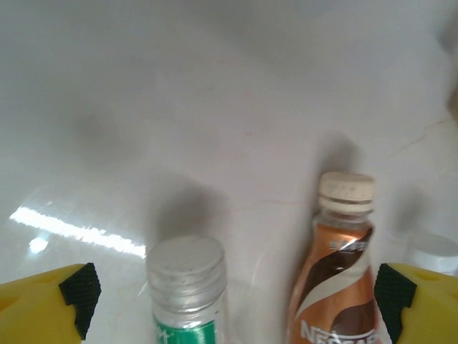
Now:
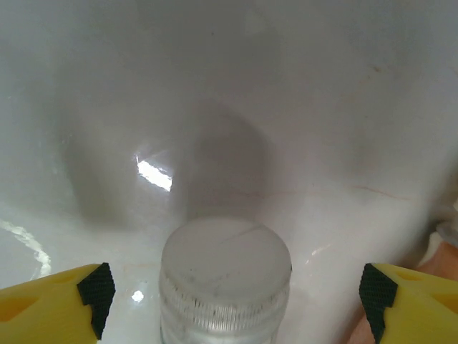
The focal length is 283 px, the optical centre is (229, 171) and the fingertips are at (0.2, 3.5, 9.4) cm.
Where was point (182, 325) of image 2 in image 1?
[166, 296]
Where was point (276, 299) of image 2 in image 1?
[216, 270]
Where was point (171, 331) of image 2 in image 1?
[160, 307]
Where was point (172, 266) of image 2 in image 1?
[154, 265]
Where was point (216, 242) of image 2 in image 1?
[178, 248]
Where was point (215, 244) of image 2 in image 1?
[177, 249]
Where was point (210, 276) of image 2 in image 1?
[177, 264]
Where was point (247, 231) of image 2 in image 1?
[196, 240]
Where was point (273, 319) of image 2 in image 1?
[217, 283]
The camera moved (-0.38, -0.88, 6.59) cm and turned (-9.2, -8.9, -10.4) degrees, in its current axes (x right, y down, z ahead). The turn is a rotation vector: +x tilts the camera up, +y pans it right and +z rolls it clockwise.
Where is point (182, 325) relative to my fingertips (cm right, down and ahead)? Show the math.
Same point in image 1: (166, 296)
Lens distortion: small
With the camera's turn undone = (166, 296) rotated by (9.2, 8.9, 10.4) degrees = (197, 234)
Disparity in y = 234 - 325 = -91 px
Pixels from centre = 234 - 171 = 63 px
Depth = (focal length * move down - pixels from centre * move ahead) / disparity = (283 * (-0.88) - 63 * 6.59) / (-91) = (-249.04 - 415.17) / (-91) = -664.21 / (-91) = 7.3 cm
Right of the camera = (x - centre x) * depth / focal length = (182 - 229) * 7.3 / 283 = -1.2 cm
Down from the camera = (y - centre y) * depth / focal length = (325 - 171) * 7.3 / 283 = 4.0 cm
Offset = (right, down, depth) - fingertips = (-1.2, 4.0, 7.3) - (0.2, 3.5, 9.4) = (-1.4, 0.5, -2.1) cm
If I closed now, would that point be between the fingertips? yes
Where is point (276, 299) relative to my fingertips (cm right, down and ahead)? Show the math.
Same point in image 1: (216, 270)
Lens distortion: small
With the camera's turn undone = (216, 270) rotated by (9.2, 8.9, 10.4) degrees = (247, 222)
Disparity in y = 222 - 299 = -77 px
Pixels from centre = 222 - 171 = 51 px
Depth = (focal length * move down - pixels from centre * move ahead) / disparity = (283 * (-0.88) - 51 * 6.59) / (-77) = (-249.04 - 336.09) / (-77) = -585.13 / (-77) = 7.6 cm
Right of the camera = (x - centre x) * depth / focal length = (276 - 229) * 7.6 / 283 = 1.3 cm
Down from the camera = (y - centre y) * depth / focal length = (299 - 171) * 7.6 / 283 = 3.4 cm
Offset = (right, down, depth) - fingertips = (1.3, 3.4, 7.6) - (0.2, 3.5, 9.4) = (1.1, -0.1, -1.8) cm
If I closed now, would that point be between the fingertips? yes
